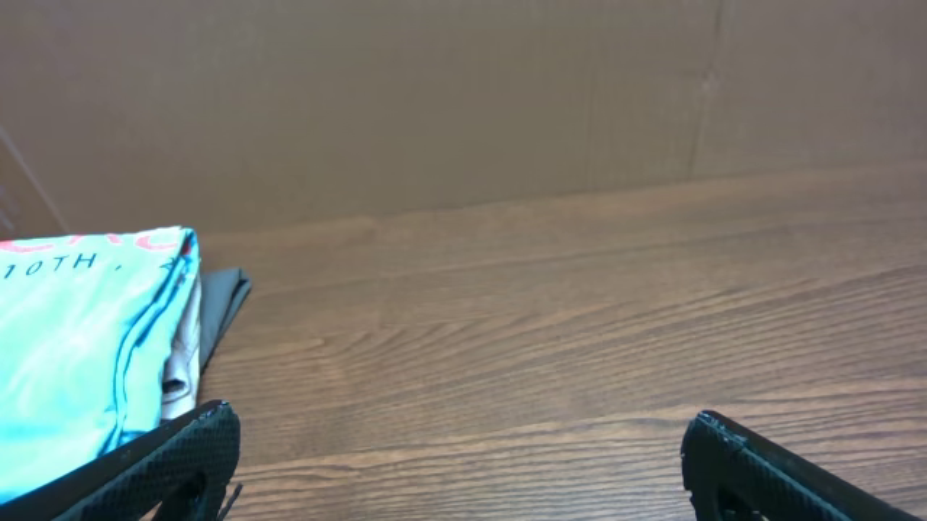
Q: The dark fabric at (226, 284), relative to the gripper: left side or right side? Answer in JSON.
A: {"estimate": "left"}
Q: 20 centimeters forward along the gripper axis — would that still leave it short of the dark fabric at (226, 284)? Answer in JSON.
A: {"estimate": true}
